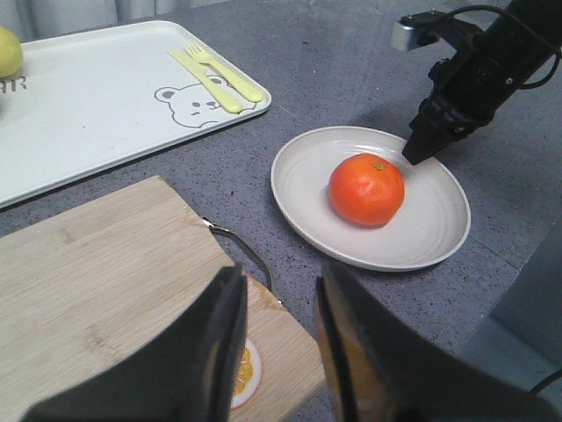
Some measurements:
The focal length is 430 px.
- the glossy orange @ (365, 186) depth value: 0.392m
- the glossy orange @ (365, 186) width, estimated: 0.072m
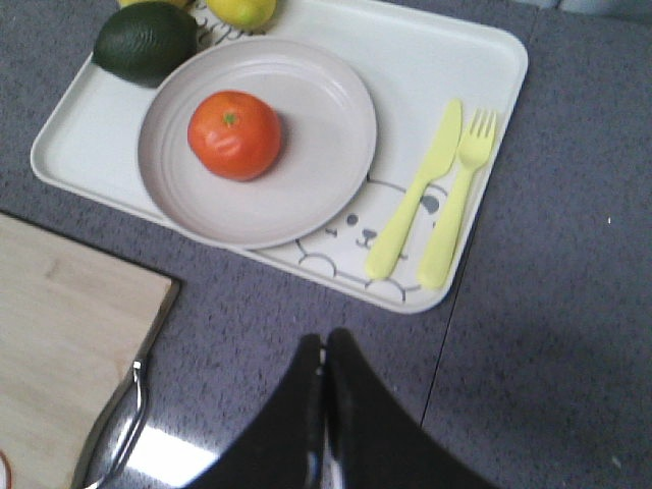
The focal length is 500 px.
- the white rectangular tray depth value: 0.443m
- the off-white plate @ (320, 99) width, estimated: 0.200m
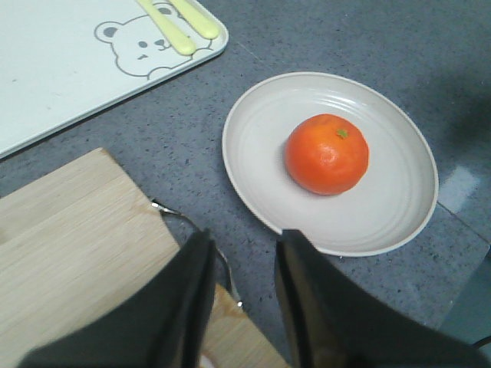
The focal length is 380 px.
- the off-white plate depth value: 0.343m
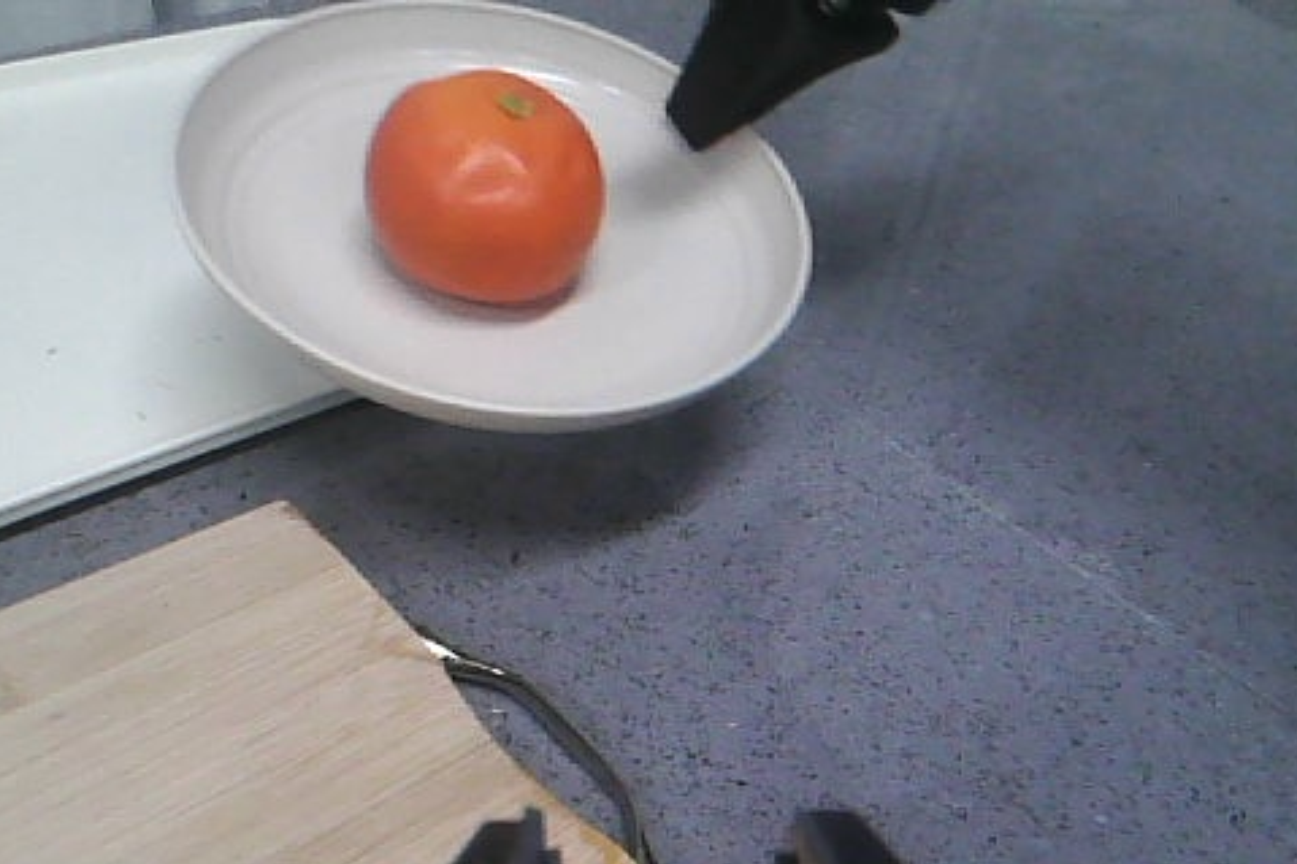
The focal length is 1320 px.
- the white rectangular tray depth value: 0.463m
